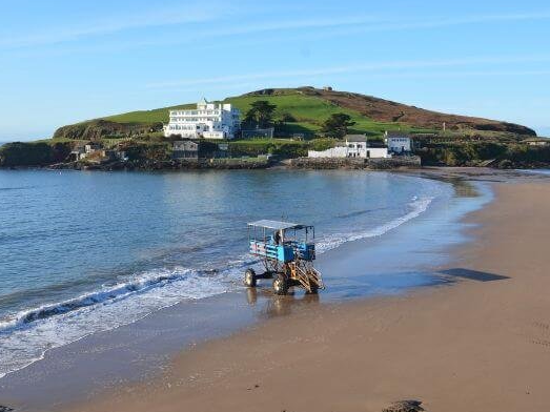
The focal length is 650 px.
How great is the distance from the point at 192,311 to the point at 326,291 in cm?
587

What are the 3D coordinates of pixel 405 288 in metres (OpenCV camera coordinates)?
(5.32, 3.37, 26.31)

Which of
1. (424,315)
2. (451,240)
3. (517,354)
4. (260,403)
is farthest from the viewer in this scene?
(451,240)

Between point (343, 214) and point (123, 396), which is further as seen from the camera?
point (343, 214)

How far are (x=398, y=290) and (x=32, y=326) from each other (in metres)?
13.8

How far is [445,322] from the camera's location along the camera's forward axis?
21.6 meters

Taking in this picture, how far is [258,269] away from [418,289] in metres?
8.19

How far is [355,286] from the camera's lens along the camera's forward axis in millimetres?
27000

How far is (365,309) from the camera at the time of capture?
76.8 ft

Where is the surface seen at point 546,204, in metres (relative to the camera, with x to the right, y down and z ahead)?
(22.66, -0.12, 53.77)

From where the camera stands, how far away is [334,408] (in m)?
14.7

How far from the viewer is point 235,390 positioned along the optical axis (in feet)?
52.6

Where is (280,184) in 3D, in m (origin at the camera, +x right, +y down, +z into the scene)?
(0.62, -2.51, 75.57)

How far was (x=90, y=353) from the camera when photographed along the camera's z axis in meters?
19.3

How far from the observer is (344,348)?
62.8 ft

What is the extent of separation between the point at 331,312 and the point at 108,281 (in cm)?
1089

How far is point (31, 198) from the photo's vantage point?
209 feet

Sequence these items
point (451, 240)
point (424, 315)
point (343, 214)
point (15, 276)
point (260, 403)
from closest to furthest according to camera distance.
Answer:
point (260, 403) → point (424, 315) → point (15, 276) → point (451, 240) → point (343, 214)

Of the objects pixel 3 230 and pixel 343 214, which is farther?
pixel 343 214

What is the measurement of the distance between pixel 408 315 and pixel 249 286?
7796 mm

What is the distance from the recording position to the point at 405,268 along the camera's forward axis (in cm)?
3006

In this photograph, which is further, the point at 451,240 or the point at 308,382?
the point at 451,240

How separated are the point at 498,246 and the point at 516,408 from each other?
21943 mm
